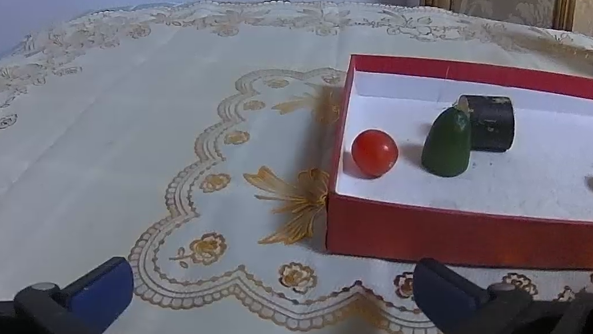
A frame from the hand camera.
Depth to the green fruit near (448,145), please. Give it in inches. 9.2 in.
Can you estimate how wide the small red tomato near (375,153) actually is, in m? 0.026 m.
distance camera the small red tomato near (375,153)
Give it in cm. 23.3 cm.
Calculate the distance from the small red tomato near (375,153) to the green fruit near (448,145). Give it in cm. 4.5 cm.
